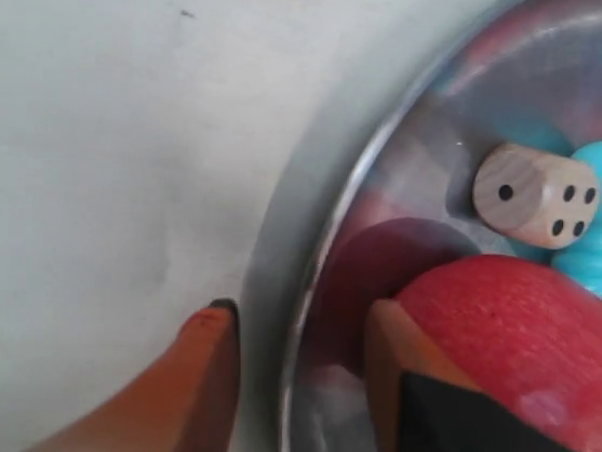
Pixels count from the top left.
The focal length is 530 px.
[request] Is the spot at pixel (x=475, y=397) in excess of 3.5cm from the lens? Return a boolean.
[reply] true
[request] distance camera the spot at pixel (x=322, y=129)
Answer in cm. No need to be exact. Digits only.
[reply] 15
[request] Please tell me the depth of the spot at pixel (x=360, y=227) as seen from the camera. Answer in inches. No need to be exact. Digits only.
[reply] 6
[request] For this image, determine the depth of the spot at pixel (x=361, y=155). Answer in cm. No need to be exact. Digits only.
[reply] 14
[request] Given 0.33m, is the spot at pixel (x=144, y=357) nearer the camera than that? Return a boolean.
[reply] true
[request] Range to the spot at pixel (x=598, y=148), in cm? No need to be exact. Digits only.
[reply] 19
